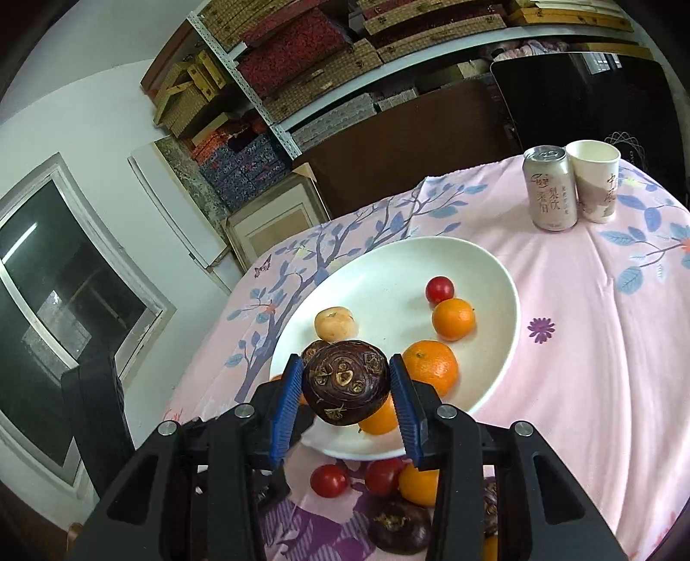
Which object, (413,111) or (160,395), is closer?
(413,111)

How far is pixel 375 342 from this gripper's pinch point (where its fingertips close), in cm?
14.5

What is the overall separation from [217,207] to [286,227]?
1.810 feet

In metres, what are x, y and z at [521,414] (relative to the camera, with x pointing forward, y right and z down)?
(0.146, 0.125, 0.086)

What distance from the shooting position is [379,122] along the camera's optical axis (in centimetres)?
87.1

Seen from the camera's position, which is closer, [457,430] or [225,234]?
[457,430]

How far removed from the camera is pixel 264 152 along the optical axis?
1160mm

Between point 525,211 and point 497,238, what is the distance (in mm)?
71

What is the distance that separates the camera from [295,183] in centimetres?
110.7

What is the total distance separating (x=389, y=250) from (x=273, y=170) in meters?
1.148

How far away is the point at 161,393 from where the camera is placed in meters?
1.004

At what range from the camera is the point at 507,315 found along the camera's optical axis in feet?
0.594

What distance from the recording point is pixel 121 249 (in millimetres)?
933

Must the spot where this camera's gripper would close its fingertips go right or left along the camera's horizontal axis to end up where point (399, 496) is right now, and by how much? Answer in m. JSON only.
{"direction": "right", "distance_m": 0.034}

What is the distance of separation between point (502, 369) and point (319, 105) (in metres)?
1.126

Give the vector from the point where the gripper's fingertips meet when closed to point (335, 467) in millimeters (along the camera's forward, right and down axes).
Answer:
(45, -10, 96)

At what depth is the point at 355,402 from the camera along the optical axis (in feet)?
0.339

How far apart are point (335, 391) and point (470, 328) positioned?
145mm

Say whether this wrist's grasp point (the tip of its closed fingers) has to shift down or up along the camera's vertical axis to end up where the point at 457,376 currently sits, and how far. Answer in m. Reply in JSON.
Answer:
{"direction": "down", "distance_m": 0.023}

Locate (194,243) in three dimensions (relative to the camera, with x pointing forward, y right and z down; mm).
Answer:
(1279, -840, -282)

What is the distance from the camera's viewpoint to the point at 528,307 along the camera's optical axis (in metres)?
0.201

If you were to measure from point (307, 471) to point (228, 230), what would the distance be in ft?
4.701

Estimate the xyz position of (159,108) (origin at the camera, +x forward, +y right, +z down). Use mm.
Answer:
(946, -1073, -1063)

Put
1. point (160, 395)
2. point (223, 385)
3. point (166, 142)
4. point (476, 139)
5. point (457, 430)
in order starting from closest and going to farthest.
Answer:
point (457, 430), point (223, 385), point (476, 139), point (160, 395), point (166, 142)

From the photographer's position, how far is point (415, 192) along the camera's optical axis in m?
0.468

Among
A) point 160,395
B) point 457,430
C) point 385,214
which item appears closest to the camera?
point 457,430

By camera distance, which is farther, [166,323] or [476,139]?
[166,323]
